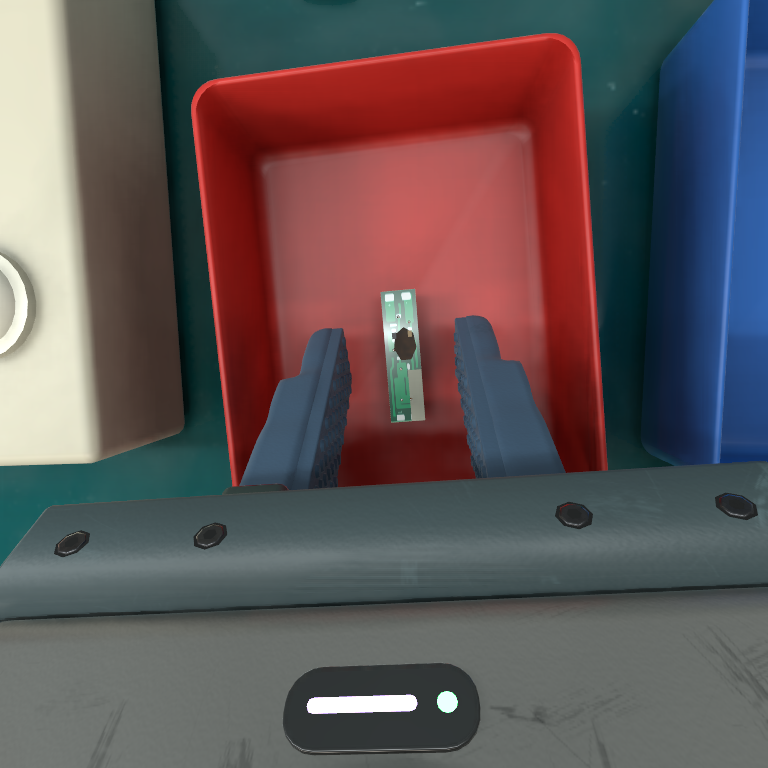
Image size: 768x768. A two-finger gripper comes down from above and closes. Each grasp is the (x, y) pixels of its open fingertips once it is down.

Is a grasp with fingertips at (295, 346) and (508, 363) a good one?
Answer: No

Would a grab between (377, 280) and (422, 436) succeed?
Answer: Yes

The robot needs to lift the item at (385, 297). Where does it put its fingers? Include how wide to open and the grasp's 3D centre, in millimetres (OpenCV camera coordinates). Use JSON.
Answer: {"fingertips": [[358, 356], [452, 353]], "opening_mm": 34, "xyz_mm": [8, -10, 186]}

